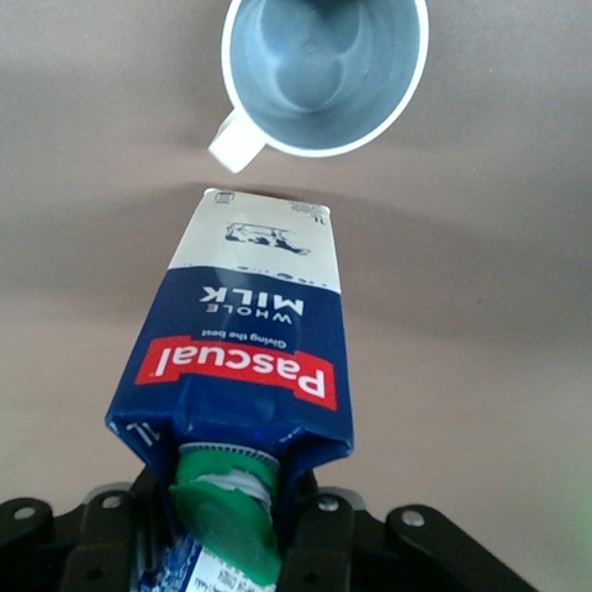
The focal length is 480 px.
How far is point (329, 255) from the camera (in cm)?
20.1
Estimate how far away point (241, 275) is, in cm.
17.2
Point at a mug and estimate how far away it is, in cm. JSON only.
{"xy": [323, 72], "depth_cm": 27.6}
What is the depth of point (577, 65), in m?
0.275
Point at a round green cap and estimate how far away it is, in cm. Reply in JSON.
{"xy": [225, 518], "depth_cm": 11.5}
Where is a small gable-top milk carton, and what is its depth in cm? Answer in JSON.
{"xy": [241, 352], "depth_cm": 13.7}
